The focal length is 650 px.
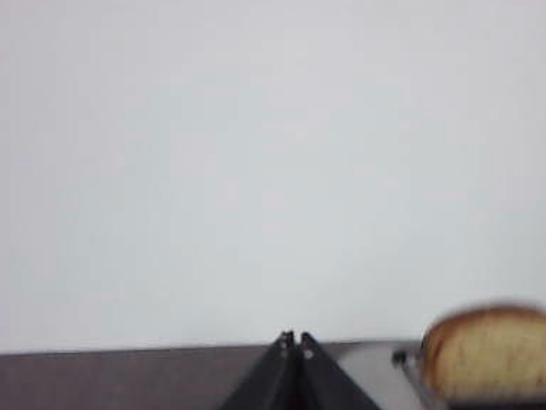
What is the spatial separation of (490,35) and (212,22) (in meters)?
0.342

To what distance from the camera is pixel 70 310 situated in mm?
828

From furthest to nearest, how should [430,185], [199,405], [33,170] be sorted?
1. [430,185]
2. [33,170]
3. [199,405]

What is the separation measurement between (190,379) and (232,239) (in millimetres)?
181

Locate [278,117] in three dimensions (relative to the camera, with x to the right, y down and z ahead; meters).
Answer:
(0.006, -0.107, 0.801)

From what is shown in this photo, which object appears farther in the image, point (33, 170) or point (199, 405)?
point (33, 170)

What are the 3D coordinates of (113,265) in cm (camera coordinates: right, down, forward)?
(-20.0, 7.6, 82.1)

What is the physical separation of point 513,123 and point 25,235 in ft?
2.062

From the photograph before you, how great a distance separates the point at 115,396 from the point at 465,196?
0.505 metres

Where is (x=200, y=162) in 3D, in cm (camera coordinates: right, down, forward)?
(-8.9, -5.3, 80.3)

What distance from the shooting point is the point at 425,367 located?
1.409 ft

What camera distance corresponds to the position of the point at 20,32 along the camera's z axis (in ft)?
2.467

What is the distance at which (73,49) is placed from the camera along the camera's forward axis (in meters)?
0.760

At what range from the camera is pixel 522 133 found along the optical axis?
0.840m

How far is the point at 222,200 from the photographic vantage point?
0.818m

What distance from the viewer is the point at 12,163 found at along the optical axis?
2.551ft

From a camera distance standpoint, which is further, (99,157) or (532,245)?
(532,245)

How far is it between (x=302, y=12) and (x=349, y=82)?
10.0 centimetres

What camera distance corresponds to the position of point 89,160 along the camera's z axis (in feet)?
2.584

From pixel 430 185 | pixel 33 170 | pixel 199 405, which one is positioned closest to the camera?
pixel 199 405

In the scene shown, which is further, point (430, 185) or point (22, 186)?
point (430, 185)

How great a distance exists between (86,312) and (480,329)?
1.819 ft

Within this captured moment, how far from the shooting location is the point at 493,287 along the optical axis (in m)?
0.898
